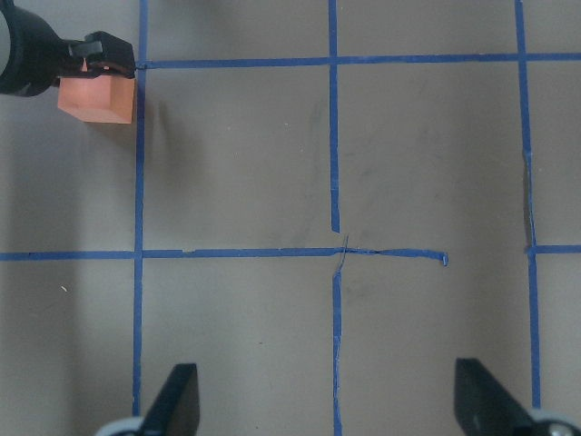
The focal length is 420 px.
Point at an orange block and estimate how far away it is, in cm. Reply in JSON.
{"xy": [102, 99], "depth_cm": 47.3}
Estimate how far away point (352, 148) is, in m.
0.525
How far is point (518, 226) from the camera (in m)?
0.514
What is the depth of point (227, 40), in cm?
53.5
